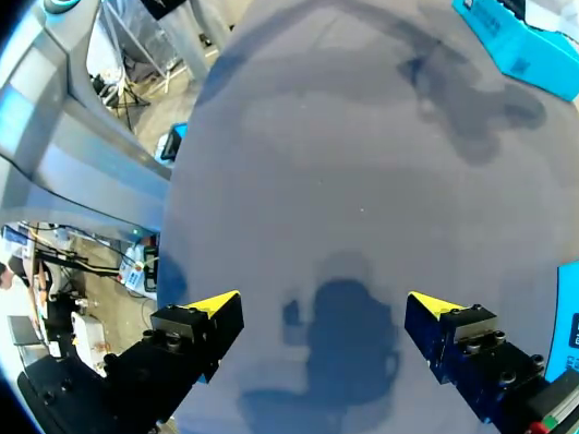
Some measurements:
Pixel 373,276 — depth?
Roughly 9.7 inches.

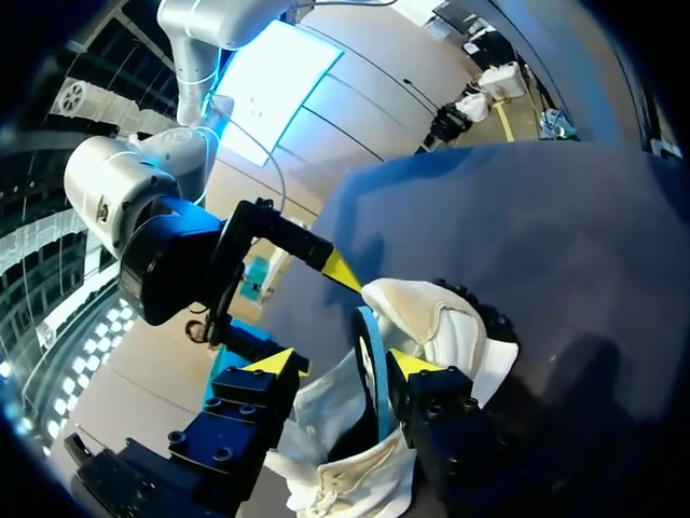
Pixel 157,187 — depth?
Roughly 5.6 inches.

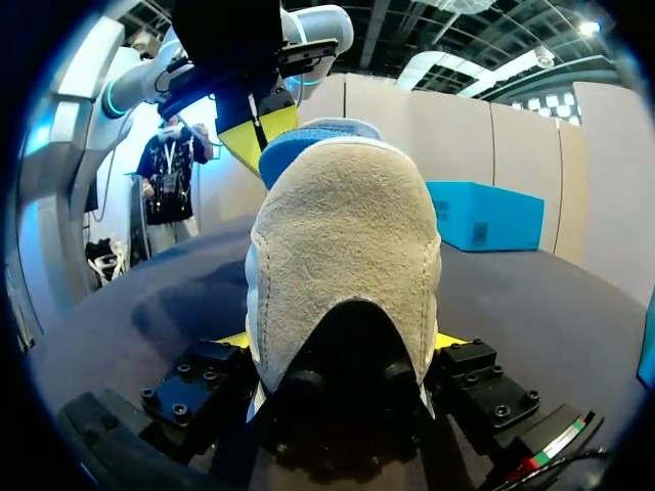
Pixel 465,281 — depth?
Roughly 10.0 inches.

